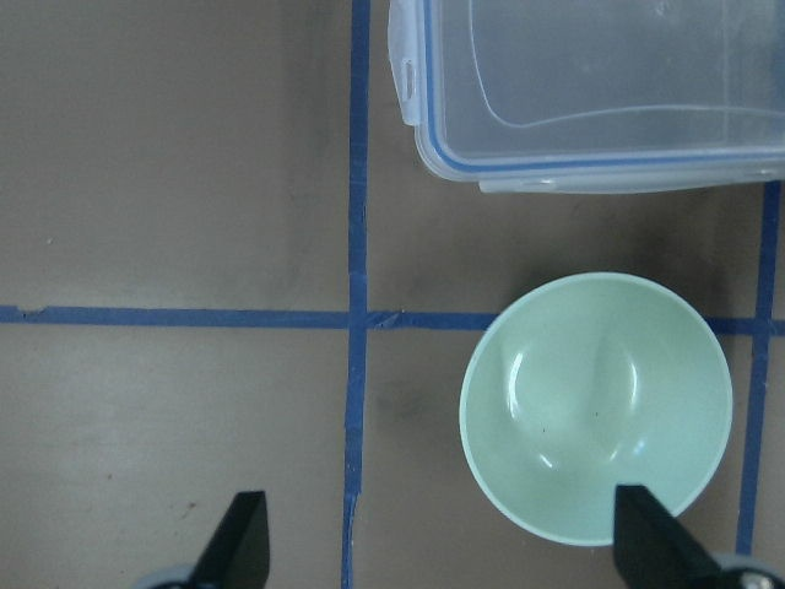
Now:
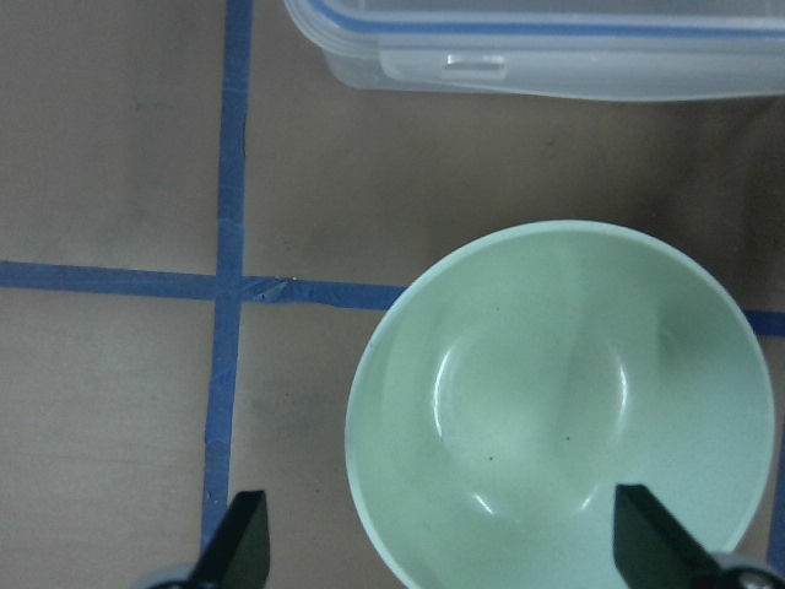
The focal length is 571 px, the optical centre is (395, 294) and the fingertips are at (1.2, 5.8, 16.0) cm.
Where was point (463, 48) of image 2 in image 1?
[530, 177]
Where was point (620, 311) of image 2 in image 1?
[630, 325]
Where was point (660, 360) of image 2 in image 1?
[658, 358]
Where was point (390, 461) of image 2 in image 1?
[482, 434]
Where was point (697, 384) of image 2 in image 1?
[683, 373]
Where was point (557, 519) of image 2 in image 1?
[592, 469]
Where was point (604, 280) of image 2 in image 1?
[619, 306]
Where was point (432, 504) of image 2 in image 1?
[507, 461]
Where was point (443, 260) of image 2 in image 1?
[513, 304]
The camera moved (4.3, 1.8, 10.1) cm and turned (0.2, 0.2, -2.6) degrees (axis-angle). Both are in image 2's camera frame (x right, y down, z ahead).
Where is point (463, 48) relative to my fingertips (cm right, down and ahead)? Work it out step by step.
In image 1: (530, 177)
Lens distortion: small
With the camera's turn undone = (530, 177) rotated by (-0.2, -0.2, 2.6) degrees = (533, 185)
Shift in y = 185 - 48 = 137 px
Pixels from centre = 185 - 294 = -109 px
Depth = (focal length · move down - pixels from centre · move ahead) / shift = (571 · 1.8 - (-109) · 10.1) / 137 = (1027.8 - (-1100.9)) / 137 = 2128.7 / 137 = 15.5 cm
Right of the camera = (x - centre x) · depth / focal length = (463 - 395) · 15.5 / 571 = 1.8 cm
Down from the camera = (y - centre y) · depth / focal length = (48 - 294) · 15.5 / 571 = -6.7 cm
Offset = (right, down, depth) - fingertips = (1.8, -6.7, 15.5) - (1.2, 5.8, 16.0) = (0.6, -12.5, -0.5) cm
If I closed now, would that point be between the fingertips? no
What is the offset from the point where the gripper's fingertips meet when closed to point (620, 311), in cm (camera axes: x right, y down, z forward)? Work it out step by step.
In image 1: (630, 325)
Lens distortion: small
With the camera's turn undone = (630, 325) rotated by (-0.2, -0.2, 2.6) degrees = (626, 338)
Shift in y = 338 - 311 = 27 px
Pixels from centre = 338 - 294 = 44 px
Depth = (focal length · move down - pixels from centre · move ahead) / shift = (571 · 1.8 - 44 · 10.1) / 27 = (1027.8 - 444.4) / 27 = 583.4 / 27 = 21.6 cm
Right of the camera = (x - centre x) · depth / focal length = (620 - 395) · 21.6 / 571 = 8.5 cm
Down from the camera = (y - centre y) · depth / focal length = (311 - 294) · 21.6 / 571 = 0.6 cm
Offset = (right, down, depth) - fingertips = (8.5, 0.6, 21.6) - (1.2, 5.8, 16.0) = (7.3, -5.2, 5.6) cm
If I closed now, would that point be between the fingertips? no
